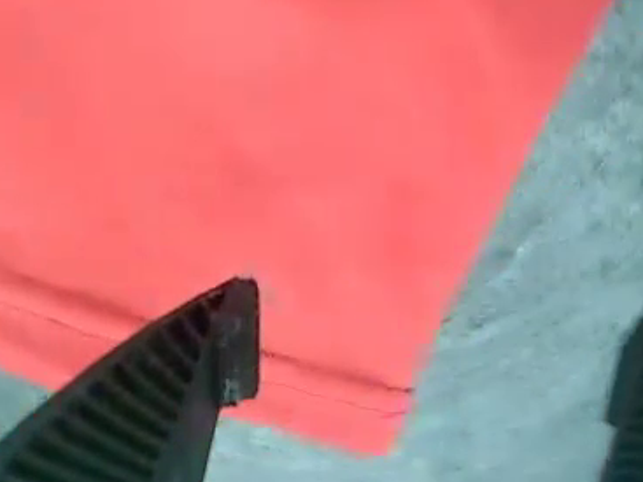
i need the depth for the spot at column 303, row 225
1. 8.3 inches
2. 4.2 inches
1.
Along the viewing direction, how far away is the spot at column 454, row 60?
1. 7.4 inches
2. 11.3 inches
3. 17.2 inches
1.
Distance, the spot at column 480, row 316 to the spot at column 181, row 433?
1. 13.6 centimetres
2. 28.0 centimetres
1.
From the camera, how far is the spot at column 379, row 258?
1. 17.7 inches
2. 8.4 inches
2.
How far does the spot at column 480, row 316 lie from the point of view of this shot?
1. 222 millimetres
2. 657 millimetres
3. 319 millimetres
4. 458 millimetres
1.
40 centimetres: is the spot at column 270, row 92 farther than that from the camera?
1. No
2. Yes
1.
